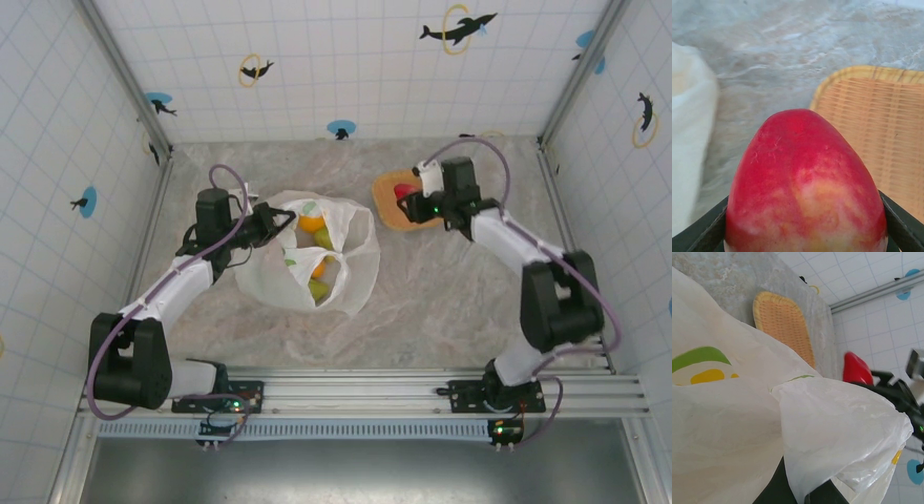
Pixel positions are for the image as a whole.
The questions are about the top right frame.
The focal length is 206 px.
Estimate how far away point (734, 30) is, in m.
0.383
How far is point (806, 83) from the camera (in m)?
0.300
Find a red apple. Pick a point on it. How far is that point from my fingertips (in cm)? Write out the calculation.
Where the fingertips would meet: at (806, 201), depth ≈ 9.5 cm
Red apple: at (803, 173), depth ≈ 6.8 cm
Forward = object depth − fingertip depth = 6.8 − 9.5 = -2.7 cm
Right of the fingertips ≈ -0.2 cm
Down from the fingertips ≈ -1.9 cm
Total distance = √(forward² + right² + down²) = √((-2.7)² + (-0.2)² + (-1.9)²) = 3.3 cm
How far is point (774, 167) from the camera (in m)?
0.071
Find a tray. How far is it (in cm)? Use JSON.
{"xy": [916, 131], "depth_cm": 23.2}
